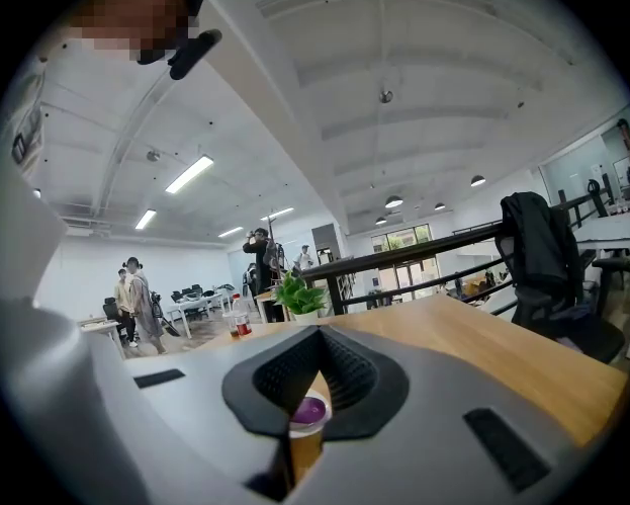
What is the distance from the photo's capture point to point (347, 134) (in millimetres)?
2786

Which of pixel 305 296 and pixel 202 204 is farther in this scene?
pixel 202 204

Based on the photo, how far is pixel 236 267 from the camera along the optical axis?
6.16 meters

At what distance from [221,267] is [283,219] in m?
3.51

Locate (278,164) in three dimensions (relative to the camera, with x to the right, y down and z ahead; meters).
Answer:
(-0.908, -2.171, 3.429)

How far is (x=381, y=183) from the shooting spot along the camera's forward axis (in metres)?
4.85

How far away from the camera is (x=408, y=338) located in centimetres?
40.0

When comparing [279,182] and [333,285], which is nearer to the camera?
[333,285]

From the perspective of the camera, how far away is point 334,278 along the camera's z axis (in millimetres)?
849

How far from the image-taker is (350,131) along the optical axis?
270.3 centimetres

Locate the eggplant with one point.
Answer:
(311,409)

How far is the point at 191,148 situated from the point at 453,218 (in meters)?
9.54

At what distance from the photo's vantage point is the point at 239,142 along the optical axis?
7.932ft

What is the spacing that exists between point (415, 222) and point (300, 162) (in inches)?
255.29

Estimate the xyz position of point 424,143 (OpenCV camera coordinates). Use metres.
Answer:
(2.913, -2.941, 3.032)

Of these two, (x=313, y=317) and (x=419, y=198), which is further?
(x=419, y=198)

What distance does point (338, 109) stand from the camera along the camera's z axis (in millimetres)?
2133

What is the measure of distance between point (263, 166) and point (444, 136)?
4807 mm
